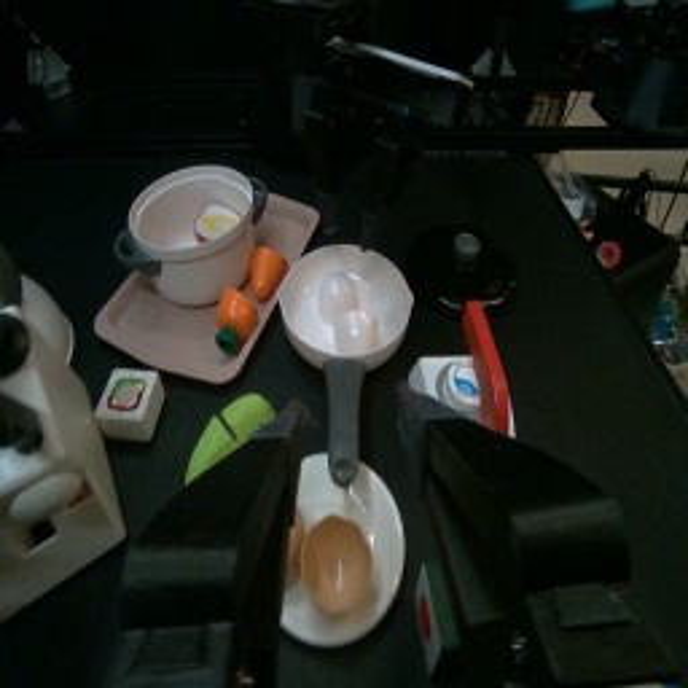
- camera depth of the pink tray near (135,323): 40.9 cm.
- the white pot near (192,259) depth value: 37.8 cm.
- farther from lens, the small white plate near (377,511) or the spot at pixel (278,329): The spot at pixel (278,329).
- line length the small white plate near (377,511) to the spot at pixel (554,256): 33.0 cm.
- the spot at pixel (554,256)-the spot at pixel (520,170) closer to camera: The spot at pixel (554,256).
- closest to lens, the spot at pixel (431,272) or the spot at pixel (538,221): The spot at pixel (431,272).
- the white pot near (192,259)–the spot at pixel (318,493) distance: 19.6 cm.
